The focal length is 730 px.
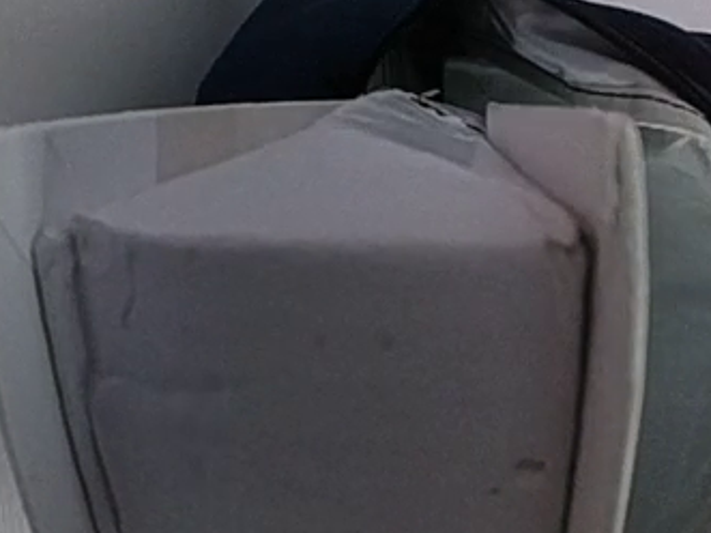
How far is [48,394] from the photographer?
0.060 meters

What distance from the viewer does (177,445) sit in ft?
0.201

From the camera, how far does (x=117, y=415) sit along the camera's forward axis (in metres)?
0.061

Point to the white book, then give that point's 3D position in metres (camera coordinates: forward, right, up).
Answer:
[323, 437], at (0.059, -0.003, -0.014)

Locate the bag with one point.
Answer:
(692, 284)

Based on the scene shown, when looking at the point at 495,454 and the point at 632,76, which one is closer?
the point at 495,454

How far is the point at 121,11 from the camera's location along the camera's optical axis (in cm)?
25.0

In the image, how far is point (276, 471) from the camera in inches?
2.38

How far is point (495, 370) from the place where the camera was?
0.056m

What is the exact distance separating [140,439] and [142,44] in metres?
0.234

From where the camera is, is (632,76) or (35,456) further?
(632,76)

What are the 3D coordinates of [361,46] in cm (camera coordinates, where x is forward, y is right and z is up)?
(22.0, 0.2, 6.8)

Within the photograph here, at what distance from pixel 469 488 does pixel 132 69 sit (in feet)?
0.782

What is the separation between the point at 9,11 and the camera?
0.202 m

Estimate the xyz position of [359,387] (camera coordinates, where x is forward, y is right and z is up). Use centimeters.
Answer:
(5.8, 0.0, -1.0)

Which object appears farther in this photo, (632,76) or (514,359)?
(632,76)

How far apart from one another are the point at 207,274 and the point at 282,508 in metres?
0.021

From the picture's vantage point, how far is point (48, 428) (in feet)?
0.199
